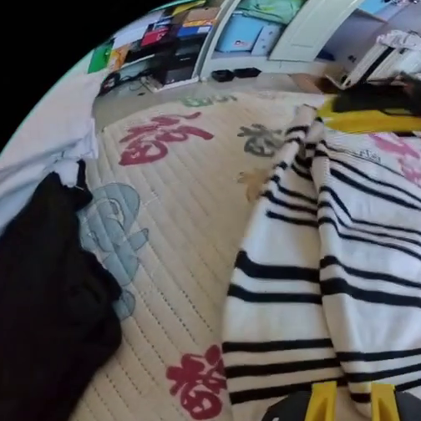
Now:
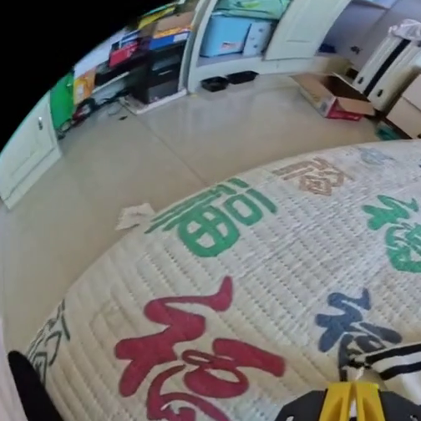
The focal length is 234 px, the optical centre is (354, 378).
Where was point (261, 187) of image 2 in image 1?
[234, 96]
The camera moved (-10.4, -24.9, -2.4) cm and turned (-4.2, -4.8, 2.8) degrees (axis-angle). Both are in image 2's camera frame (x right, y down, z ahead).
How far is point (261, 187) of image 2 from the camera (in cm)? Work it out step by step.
Same point in image 1: (234, 96)
Lens distortion: too large to triangulate
Depth ≈ 15.9 cm
